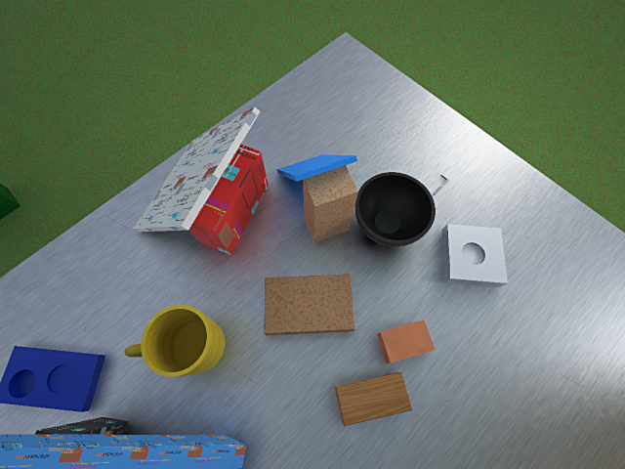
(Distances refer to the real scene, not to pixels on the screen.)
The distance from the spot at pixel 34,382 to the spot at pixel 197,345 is 20.1 cm.
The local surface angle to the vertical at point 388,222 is 90 degrees.
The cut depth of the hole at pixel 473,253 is 0.6 cm.
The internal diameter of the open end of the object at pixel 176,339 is 6.6 cm.
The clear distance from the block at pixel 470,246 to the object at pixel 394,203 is 3.2 cm.
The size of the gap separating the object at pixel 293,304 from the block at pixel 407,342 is 3.0 cm.
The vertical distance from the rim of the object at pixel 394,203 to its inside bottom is 5.0 cm.
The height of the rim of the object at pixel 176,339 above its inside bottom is 7.7 cm.
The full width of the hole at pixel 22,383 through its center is 3.2 cm.
